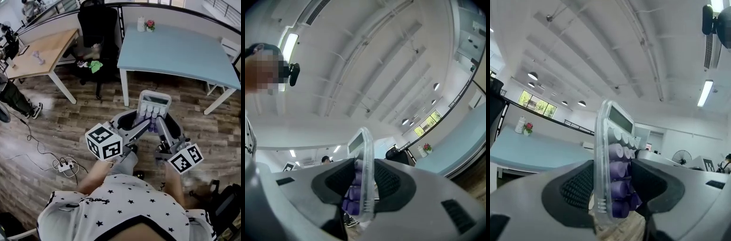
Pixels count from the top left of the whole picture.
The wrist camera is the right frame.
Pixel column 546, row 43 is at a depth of 2.49 metres.
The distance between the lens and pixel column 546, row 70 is 4.33 metres.
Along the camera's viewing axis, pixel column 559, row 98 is 6.06 metres out.
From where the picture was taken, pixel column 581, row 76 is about 4.50 metres away.
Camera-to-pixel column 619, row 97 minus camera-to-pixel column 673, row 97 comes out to 1.97 metres.
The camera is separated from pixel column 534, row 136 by 0.87 metres.
